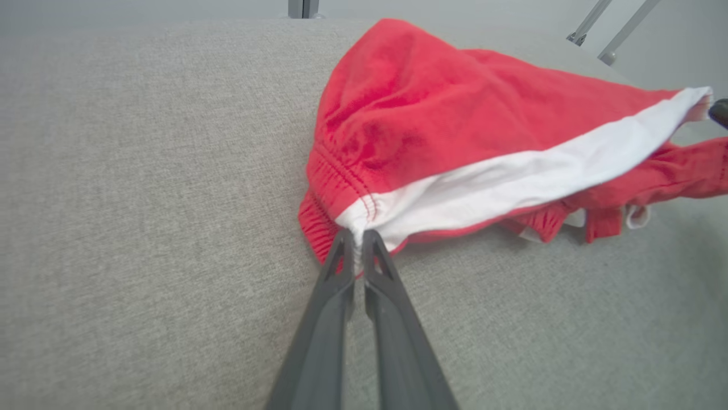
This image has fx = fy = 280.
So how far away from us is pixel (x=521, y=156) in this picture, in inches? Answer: 4.7 in or so.
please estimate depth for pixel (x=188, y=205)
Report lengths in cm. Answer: Pixel (x=188, y=205) sits about 13.0 cm away.
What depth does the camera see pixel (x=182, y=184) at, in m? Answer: The depth is 0.136 m.
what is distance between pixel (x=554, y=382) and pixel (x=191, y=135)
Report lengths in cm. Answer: About 22.9 cm, straight-line.
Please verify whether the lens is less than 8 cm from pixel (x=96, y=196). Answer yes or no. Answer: no
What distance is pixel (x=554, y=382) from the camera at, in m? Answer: 0.134 m from the camera.
